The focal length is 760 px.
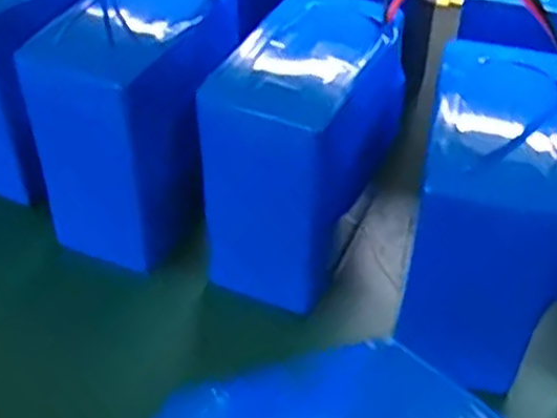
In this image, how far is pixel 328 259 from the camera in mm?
478

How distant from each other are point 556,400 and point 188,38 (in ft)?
0.976

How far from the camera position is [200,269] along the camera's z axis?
50.1 cm

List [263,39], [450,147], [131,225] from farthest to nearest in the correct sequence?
1. [131,225]
2. [263,39]
3. [450,147]

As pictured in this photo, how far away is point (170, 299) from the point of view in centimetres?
51.0

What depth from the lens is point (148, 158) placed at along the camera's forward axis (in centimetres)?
44.5

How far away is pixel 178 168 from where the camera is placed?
459 mm

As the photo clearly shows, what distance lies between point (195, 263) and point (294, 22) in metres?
0.166

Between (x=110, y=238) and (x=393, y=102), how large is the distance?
0.654ft

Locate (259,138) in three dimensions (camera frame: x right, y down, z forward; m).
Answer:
(-0.010, -0.037, 0.394)

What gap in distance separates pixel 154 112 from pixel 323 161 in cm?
10.1

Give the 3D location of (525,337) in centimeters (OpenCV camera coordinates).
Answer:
(13.3, 6.9, 40.3)

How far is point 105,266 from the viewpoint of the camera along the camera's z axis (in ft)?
1.645

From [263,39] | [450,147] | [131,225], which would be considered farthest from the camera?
[131,225]

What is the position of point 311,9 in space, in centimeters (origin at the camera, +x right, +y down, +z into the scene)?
(2.0, -12.0, 46.0)

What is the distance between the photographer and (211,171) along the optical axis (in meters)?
0.420

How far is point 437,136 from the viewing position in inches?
14.72

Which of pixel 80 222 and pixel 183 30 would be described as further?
pixel 80 222

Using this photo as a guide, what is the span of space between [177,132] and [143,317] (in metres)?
0.145

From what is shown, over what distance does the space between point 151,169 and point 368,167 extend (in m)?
0.128

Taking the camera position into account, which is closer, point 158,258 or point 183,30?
point 183,30

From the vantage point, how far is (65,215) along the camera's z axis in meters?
0.496
